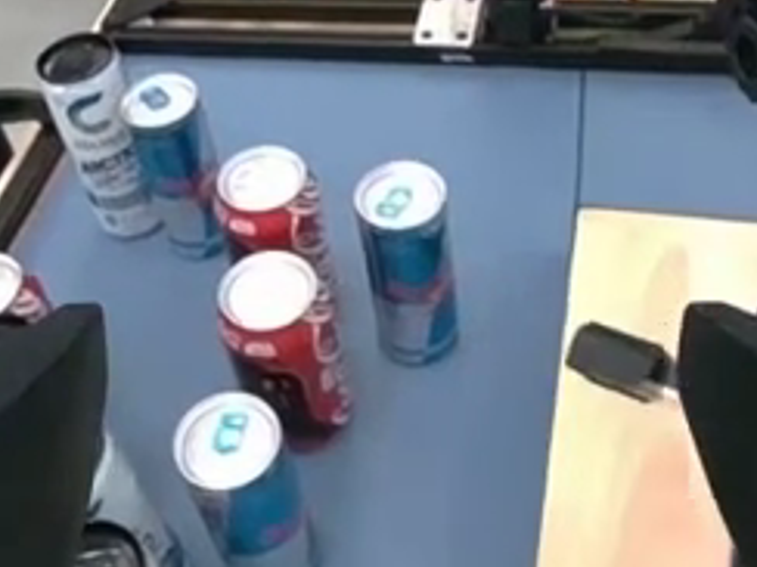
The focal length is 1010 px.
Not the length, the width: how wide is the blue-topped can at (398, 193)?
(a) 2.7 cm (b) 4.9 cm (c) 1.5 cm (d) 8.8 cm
(b)

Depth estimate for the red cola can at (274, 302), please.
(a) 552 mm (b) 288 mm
(a)

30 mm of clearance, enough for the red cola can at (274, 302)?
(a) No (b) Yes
(a)

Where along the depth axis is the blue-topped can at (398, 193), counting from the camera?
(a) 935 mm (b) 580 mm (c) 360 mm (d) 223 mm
(b)

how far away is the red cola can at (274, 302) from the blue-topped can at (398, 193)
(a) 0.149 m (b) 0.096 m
(b)

